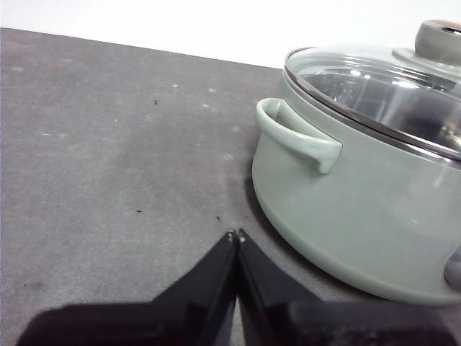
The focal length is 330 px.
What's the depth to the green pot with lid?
21.1 cm

